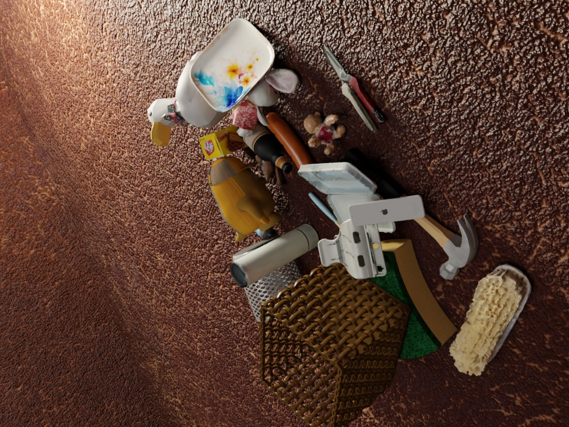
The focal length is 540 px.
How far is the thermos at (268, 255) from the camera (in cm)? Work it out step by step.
Edge pixels: (232, 276), (314, 229)
True span across the view ≈ 22.6 cm
Span in the image = sqrt((314 - 232)^2 + (276 - 229)^2) = 95 px
Distance from the camera = focal length * true span / span in the image = 540 * 22.6 / 95 = 128.5 cm
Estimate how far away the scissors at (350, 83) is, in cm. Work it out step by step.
Edge pixels: (323, 46), (379, 124)
True span across the view ≈ 18.8 cm
Span in the image = sqrt((379 - 323)^2 + (124 - 46)^2) = 96 px
Distance from the camera = focal length * true span / span in the image = 540 * 18.8 / 96 = 105.8 cm
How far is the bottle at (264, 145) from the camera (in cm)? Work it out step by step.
Edge pixels: (251, 131), (292, 170)
True span across the view ≈ 13.2 cm
Span in the image = sqrt((292 - 251)^2 + (170 - 131)^2) = 57 px
Distance from the camera = focal length * true span / span in the image = 540 * 13.2 / 57 = 125.1 cm
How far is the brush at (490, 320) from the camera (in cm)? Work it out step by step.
Edge pixels: (514, 267), (462, 373)
True span across the view ≈ 22.5 cm
Span in the image = sqrt((514 - 462)^2 + (373 - 267)^2) = 118 px
Distance from the camera = focal length * true span / span in the image = 540 * 22.5 / 118 = 103.0 cm
